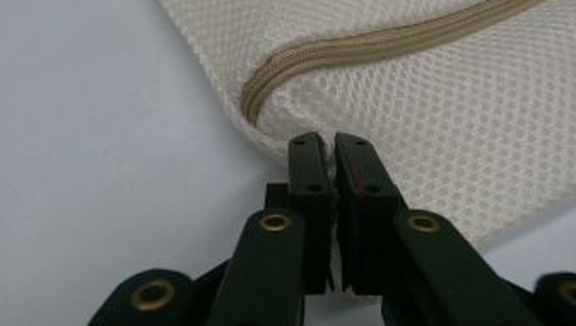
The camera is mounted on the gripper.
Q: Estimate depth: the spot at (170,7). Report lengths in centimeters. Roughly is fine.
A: 16 centimeters.
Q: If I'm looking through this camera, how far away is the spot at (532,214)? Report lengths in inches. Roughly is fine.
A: 4 inches.
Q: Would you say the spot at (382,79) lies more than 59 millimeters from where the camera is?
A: Yes.
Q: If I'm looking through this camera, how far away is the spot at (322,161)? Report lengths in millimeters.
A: 92 millimeters.
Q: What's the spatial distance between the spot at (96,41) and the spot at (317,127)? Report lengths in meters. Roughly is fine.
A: 0.11 meters.
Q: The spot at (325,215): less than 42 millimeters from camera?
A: No.
